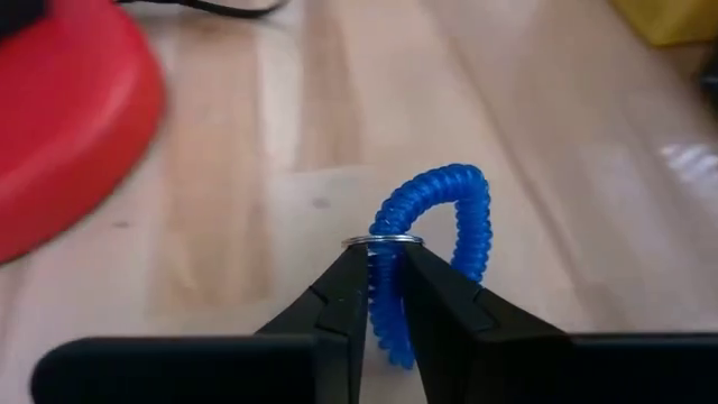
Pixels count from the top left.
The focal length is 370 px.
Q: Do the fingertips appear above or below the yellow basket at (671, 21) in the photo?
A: In the photo, the fingertips are below the yellow basket at (671, 21).
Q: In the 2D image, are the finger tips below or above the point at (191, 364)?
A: In the 2D image, the finger tips are above the point at (191, 364).
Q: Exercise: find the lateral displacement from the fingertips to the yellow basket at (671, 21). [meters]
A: Roughly 0.131 m to the right.
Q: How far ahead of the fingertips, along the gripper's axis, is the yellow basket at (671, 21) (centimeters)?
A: About 8.6 cm along the axis.
